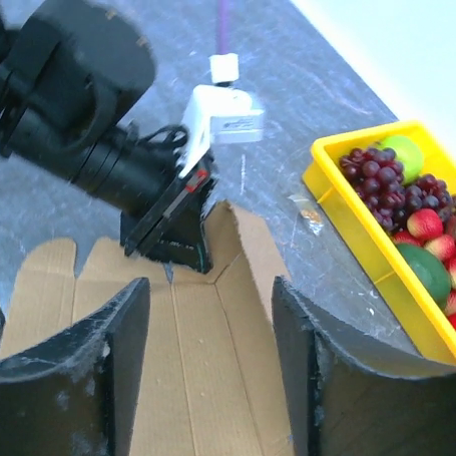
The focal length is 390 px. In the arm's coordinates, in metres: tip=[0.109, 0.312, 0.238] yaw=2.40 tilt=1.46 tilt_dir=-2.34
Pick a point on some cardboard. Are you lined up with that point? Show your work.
Cardboard: at (211, 406)
Where the gripper would land, going straight down: (127, 402)
Offset right in the image ≈ 0.075 m
Offset up in the image ≈ 0.001 m
Image right, in the arm's axes = (cos(yaw), sin(yaw)) = (cos(2.40), sin(2.40)) = (-0.737, 0.675)
Image up, in the arm's axes = (-sin(yaw), cos(yaw)) = (-0.675, -0.737)
Move = offset right * image right + offset up * image up = 0.075 * (-0.737, 0.675) + 0.001 * (-0.675, -0.737) = (-0.056, 0.050) m
Target = tip + move = (0.109, 0.312) + (-0.056, 0.050) = (0.053, 0.362) m
Distance to move = sqrt((-0.056)^2 + 0.050^2) = 0.075 m
Lined up (within 0.02 m)? 0.075 >= 0.02, so no
